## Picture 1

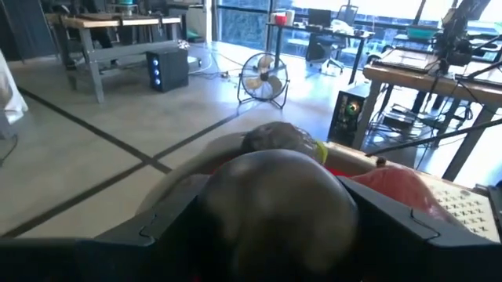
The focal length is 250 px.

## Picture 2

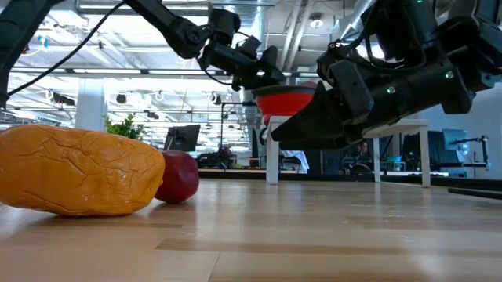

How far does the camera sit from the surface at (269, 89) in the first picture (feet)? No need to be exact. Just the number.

10

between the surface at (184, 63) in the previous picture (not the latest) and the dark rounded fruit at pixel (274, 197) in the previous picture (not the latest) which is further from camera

surface at (184, 63) in the previous picture (not the latest)

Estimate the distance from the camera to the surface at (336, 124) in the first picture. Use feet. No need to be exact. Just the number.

8

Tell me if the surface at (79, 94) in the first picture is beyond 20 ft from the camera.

no

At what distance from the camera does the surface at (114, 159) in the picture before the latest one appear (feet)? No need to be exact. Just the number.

6

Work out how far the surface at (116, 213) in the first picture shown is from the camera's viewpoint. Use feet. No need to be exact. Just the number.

5

